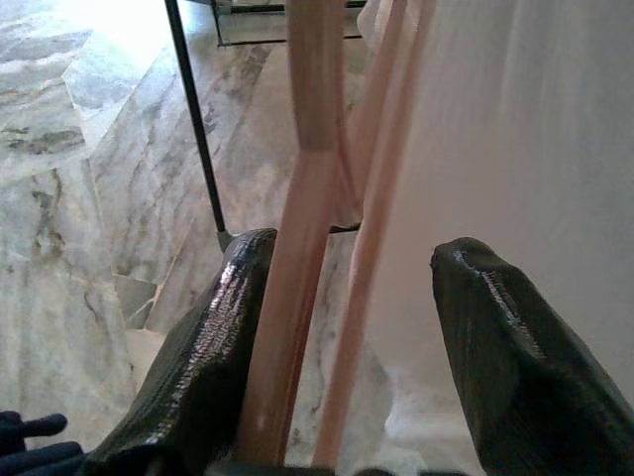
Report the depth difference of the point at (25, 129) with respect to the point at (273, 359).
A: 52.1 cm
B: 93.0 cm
B
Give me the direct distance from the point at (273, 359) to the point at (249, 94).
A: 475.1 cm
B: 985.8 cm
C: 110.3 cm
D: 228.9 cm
C
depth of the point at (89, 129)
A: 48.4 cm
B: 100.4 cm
B
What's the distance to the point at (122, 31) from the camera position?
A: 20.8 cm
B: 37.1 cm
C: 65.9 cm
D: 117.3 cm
D
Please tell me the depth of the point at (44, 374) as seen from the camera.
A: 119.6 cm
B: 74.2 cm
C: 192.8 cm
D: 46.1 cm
B
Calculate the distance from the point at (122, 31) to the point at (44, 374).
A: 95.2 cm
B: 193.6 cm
A
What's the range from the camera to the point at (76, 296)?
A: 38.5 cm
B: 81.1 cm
B
